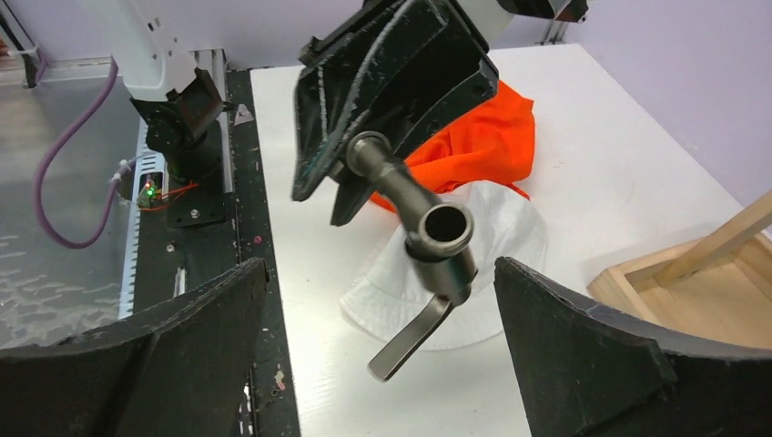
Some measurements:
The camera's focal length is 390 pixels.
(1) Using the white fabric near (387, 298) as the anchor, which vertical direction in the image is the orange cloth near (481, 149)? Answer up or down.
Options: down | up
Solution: up
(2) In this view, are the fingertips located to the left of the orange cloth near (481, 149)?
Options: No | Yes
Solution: Yes
